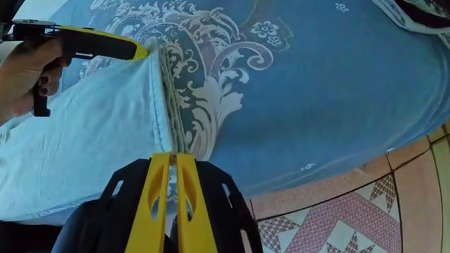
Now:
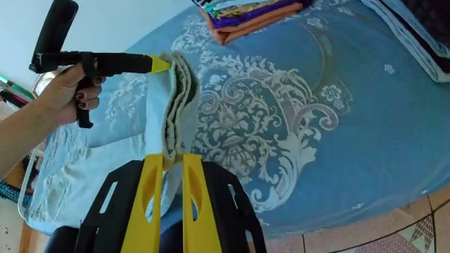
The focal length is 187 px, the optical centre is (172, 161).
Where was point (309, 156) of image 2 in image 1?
[233, 104]
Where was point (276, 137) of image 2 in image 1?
[190, 84]
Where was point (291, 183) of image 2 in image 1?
[209, 141]
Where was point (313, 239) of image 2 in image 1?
[261, 202]
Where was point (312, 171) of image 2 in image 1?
[236, 121]
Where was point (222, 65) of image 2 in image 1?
[137, 14]
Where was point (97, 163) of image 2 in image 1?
[14, 145]
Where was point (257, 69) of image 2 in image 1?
[174, 12]
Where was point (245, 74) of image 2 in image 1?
[160, 19]
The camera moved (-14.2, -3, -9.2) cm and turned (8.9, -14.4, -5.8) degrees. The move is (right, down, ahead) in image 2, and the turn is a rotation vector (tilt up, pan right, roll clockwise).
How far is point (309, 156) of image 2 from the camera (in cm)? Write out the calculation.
In image 1: (233, 104)
Lens distortion: too large to triangulate
Estimated depth ≈ 40.8 cm
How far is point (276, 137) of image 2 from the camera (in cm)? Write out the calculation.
In image 1: (190, 84)
Lens distortion: too large to triangulate
Estimated depth ≈ 48.6 cm
